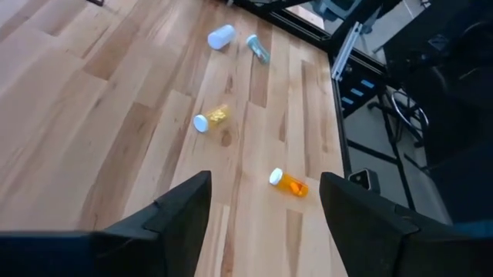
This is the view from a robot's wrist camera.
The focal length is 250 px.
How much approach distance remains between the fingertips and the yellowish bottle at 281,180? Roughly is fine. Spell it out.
Twenty-six centimetres.
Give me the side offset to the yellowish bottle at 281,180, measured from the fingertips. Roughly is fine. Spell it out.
Four centimetres right.
